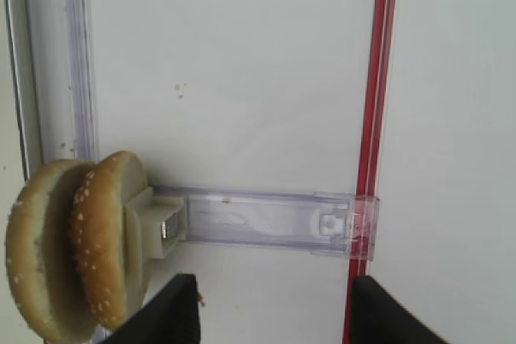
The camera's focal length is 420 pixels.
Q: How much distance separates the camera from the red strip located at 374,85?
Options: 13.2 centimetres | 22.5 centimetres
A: 22.5 centimetres
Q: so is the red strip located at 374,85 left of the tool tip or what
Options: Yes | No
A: No
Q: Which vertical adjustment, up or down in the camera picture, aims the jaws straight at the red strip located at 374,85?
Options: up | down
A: up
